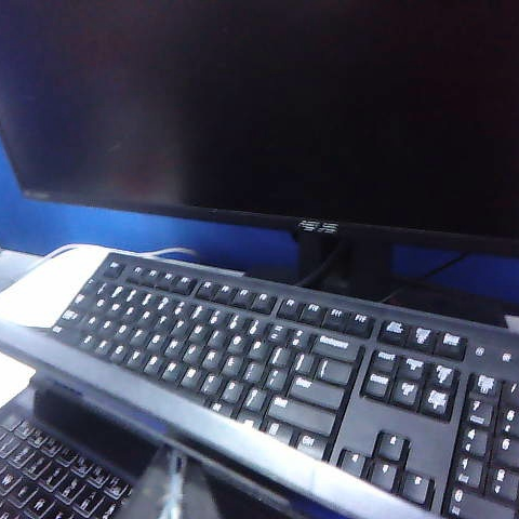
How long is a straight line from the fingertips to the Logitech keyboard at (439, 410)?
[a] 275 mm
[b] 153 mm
[a]
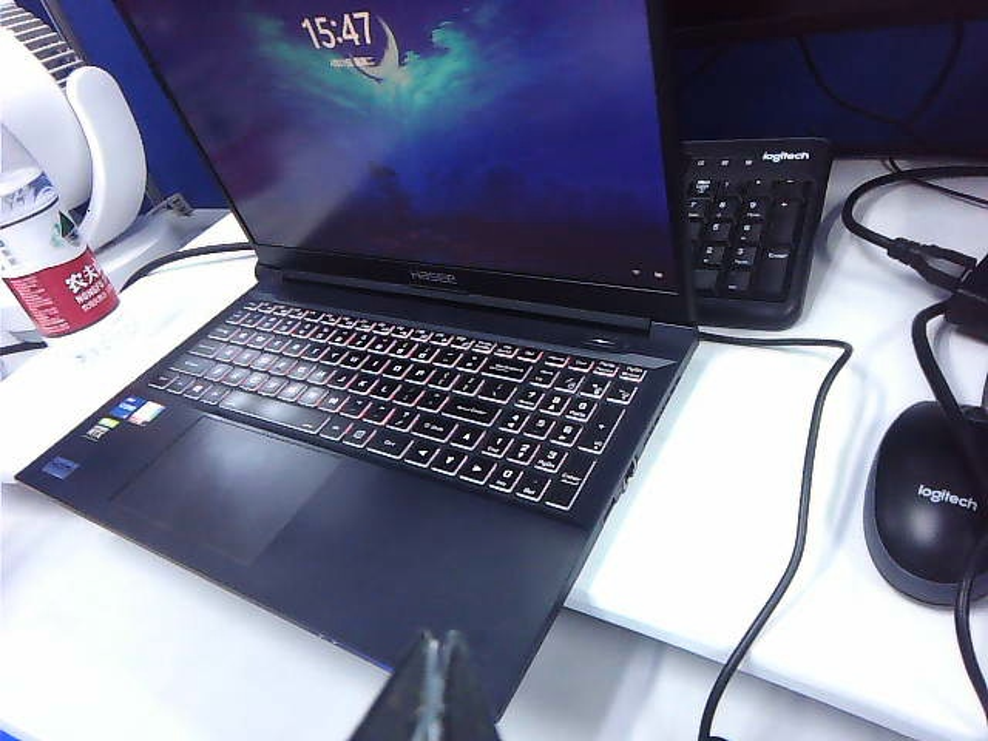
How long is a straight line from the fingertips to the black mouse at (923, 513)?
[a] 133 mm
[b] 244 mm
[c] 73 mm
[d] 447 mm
[b]
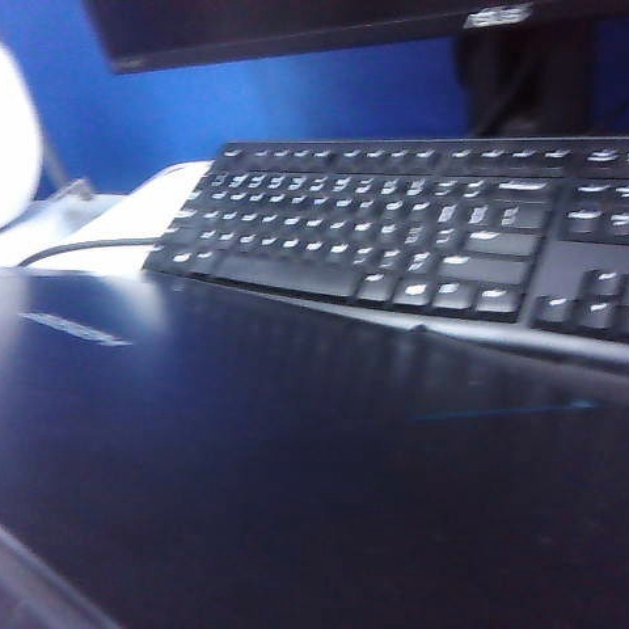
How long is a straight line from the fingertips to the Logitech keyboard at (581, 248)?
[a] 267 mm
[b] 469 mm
[a]
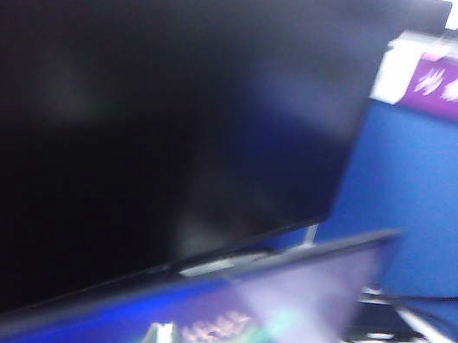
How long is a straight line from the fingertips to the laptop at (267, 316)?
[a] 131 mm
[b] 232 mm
[b]
